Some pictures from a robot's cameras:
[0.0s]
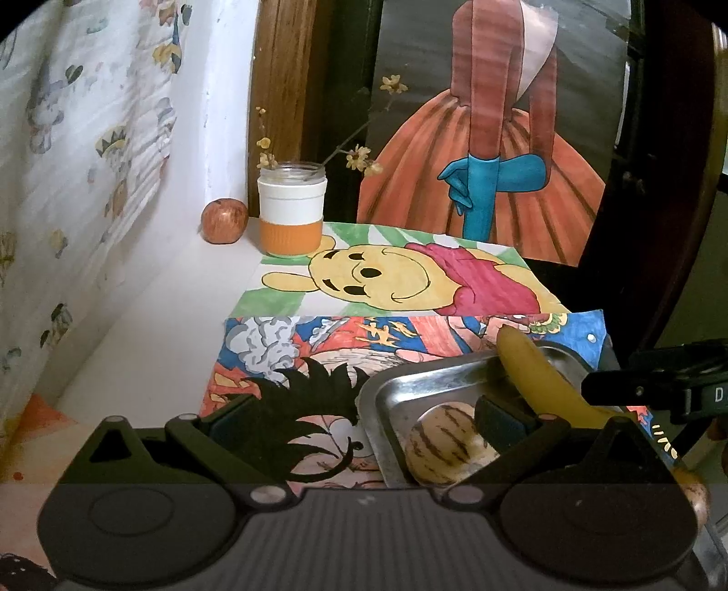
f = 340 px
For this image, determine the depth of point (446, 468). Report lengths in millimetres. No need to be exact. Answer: 149 mm
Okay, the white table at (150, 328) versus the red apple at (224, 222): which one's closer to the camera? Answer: The white table
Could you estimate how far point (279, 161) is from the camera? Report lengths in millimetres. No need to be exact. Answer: 381 mm
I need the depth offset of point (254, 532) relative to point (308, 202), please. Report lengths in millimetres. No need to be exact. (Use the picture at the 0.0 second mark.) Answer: -323 mm
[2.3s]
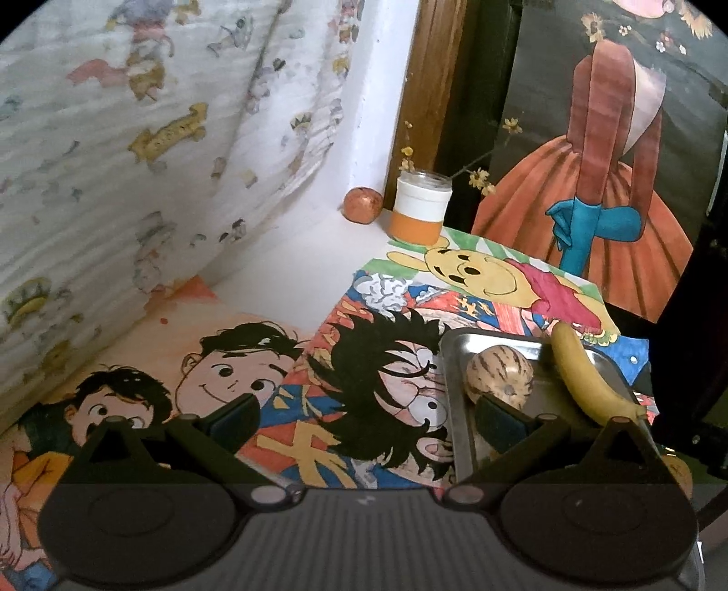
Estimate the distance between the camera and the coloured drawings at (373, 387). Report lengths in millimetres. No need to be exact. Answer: 245 mm
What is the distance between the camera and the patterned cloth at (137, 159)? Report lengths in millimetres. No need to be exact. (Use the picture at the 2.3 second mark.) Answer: 157 mm
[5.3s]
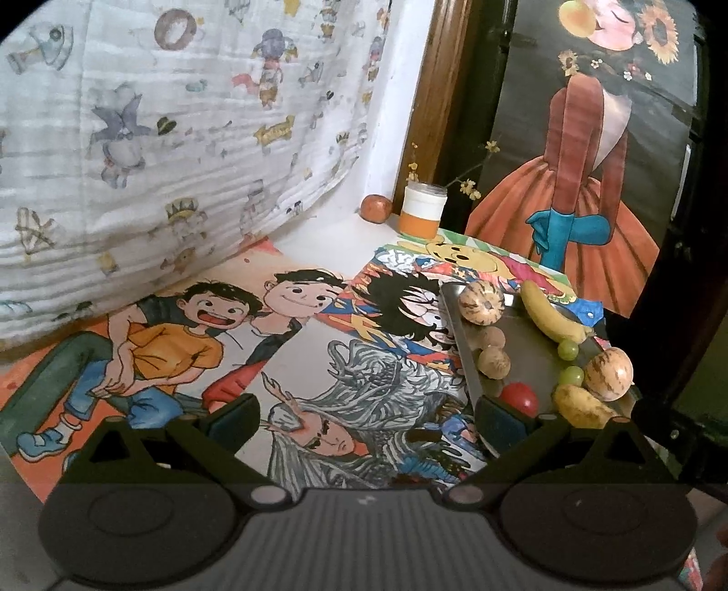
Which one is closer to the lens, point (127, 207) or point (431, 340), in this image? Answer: Point (127, 207)
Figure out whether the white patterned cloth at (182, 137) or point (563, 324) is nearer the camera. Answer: The white patterned cloth at (182, 137)
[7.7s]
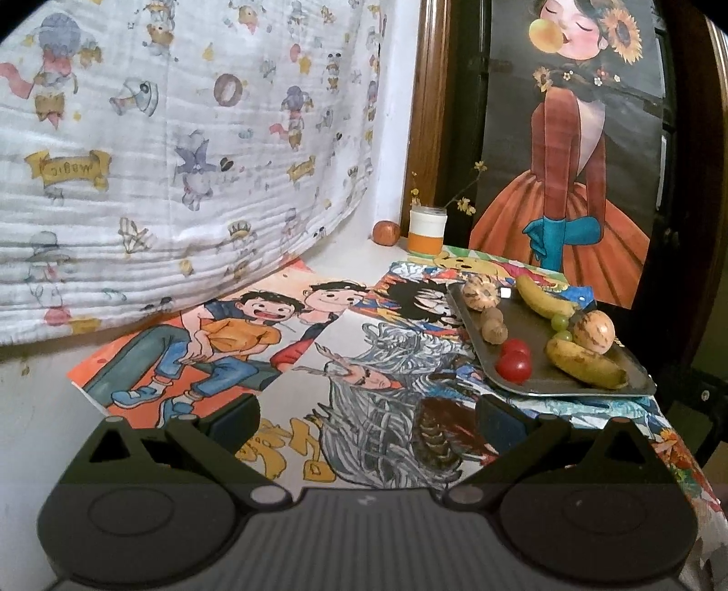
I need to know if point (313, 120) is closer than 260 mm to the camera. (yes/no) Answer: No
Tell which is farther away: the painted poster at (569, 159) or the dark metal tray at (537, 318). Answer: The painted poster
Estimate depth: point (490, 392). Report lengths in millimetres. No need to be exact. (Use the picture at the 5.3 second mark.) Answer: 261 mm
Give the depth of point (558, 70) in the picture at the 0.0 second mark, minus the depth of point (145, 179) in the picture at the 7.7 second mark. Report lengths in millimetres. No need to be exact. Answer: 289 mm
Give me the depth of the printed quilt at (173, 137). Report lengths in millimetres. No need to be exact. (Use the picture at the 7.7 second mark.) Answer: 218 mm
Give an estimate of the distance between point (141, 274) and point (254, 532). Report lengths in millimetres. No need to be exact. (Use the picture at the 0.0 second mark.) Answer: 343 mm
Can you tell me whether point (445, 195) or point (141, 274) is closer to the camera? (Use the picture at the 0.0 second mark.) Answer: Point (141, 274)
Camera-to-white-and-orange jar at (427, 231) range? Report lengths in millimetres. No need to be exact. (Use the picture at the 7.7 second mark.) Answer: 707 mm
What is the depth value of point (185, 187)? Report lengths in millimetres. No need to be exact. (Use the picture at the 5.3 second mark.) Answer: 230 mm
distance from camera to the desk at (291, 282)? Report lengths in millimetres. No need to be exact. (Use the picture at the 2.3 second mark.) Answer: 351 mm
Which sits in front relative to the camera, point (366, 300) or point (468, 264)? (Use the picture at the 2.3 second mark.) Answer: Point (366, 300)
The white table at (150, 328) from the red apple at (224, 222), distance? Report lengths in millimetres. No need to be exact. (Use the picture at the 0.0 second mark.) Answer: 190 mm
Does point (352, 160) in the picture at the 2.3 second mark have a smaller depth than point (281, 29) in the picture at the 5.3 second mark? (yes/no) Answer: No
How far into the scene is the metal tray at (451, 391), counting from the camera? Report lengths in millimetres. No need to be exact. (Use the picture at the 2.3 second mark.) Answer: 239 mm
